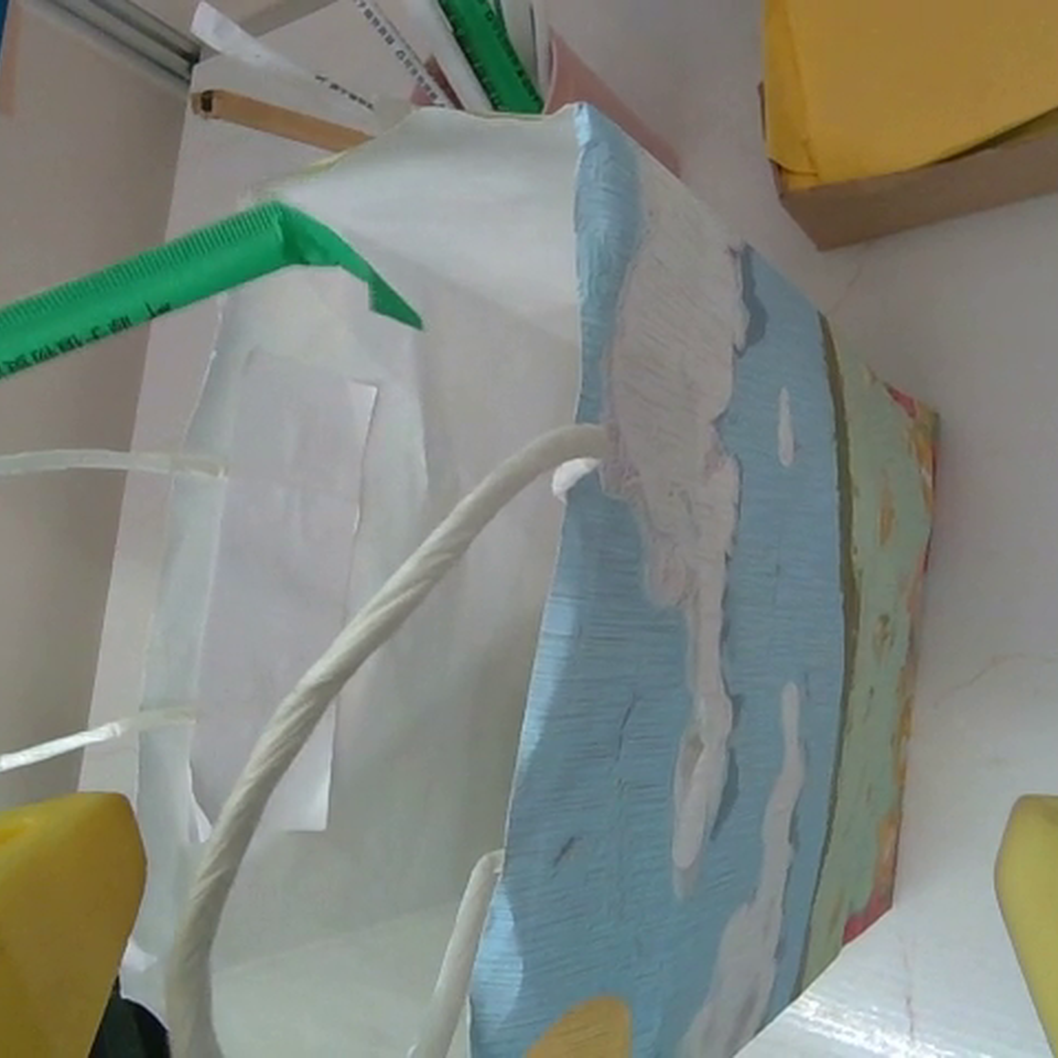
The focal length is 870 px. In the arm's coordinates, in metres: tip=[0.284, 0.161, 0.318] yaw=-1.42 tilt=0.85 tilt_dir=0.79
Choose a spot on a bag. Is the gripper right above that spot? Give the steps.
Bag: at (609, 704)
Spot straight below the gripper: (997, 729)
Error right in the picture ≈ -0.029 m
Error up in the picture ≈ 0.013 m
Picture right, in the arm's axes = (cos(yaw), sin(yaw)) = (cos(-1.42), sin(-1.42)) = (0.150, -0.989)
Picture up, in the arm's axes = (-sin(yaw), cos(yaw)) = (0.989, 0.150)
Move = error right · picture right + error up · picture up = -0.029 · (0.150, -0.989) + 0.013 · (0.989, 0.150) = (0.009, 0.031) m
Target = tip + move = (0.284, 0.161) + (0.009, 0.031) = (0.293, 0.192) m
Distance to move = √(0.009² + 0.031²) = 0.032 m
Lined up (within 0.02 m)? 0.032 ≥ 0.02, so no
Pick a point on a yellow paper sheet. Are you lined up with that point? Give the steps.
Yellow paper sheet: at (887, 87)
Spot straight below the gripper: (997, 729)
Error right in the picture ≈ -0.013 m
Error up in the picture ≈ 0.256 m
Picture right, in the arm's axes = (cos(yaw), sin(yaw)) = (cos(-1.42), sin(-1.42)) = (0.150, -0.989)
Picture up, in the arm's axes = (-sin(yaw), cos(yaw)) = (0.989, 0.150)
Move = error right · picture right + error up · picture up = -0.013 · (0.150, -0.989) + 0.256 · (0.989, 0.150) = (0.251, 0.051) m
Target = tip + move = (0.284, 0.161) + (0.251, 0.051) = (0.535, 0.212) m
Distance to move = √(0.251² + 0.051²) = 0.256 m
Lined up (within 0.02 m)? 0.256 ≥ 0.02, so no
